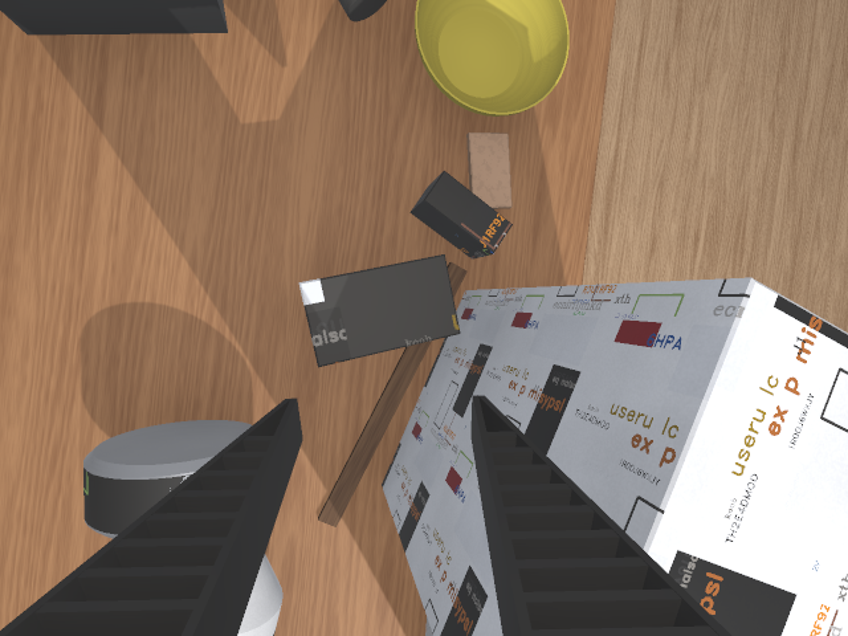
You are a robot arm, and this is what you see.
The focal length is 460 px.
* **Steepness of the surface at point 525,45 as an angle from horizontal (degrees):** 37
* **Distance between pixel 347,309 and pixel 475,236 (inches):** 4
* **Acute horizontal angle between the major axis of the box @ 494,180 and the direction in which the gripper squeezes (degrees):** 87
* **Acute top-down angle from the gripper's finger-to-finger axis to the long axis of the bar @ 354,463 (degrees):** 61
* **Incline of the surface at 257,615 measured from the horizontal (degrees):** 55
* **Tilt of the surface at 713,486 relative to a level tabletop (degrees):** 0
